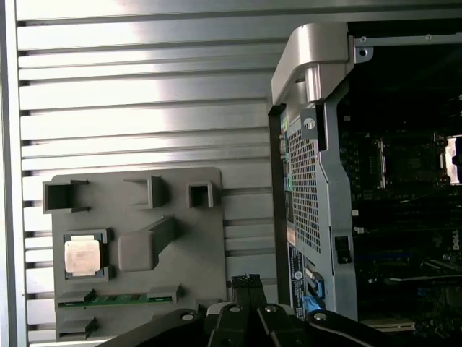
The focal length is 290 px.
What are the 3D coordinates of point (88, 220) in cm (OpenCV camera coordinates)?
(-18.0, 5.7, 36.5)

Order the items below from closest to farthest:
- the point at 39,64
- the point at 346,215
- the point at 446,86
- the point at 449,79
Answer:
the point at 346,215 < the point at 449,79 < the point at 446,86 < the point at 39,64

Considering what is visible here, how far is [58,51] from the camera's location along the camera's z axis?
378 millimetres

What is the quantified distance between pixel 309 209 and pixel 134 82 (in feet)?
0.913

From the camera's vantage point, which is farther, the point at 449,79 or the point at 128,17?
the point at 128,17

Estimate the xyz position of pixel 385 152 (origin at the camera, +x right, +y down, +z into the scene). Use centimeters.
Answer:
(19.6, -3.0, 35.8)

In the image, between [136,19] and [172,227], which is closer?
[172,227]

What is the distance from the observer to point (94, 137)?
376 millimetres

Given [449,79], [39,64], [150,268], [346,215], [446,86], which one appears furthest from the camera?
[39,64]

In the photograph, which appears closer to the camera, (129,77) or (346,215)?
(346,215)

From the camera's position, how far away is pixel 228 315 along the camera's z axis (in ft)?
0.342

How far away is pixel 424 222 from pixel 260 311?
0.338m

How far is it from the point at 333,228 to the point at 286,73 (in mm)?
138

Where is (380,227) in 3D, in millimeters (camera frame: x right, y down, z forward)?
(188, 64, 354)

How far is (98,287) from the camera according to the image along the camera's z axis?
362 millimetres

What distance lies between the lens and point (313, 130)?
22.4 cm

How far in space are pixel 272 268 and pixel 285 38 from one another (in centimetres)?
30.6

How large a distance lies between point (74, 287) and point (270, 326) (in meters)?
0.347

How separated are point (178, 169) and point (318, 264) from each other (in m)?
0.210

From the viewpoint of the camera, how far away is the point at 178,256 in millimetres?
366

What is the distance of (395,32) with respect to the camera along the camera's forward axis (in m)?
0.212

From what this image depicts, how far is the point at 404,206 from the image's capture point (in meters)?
0.357

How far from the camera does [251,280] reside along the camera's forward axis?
15.8 centimetres
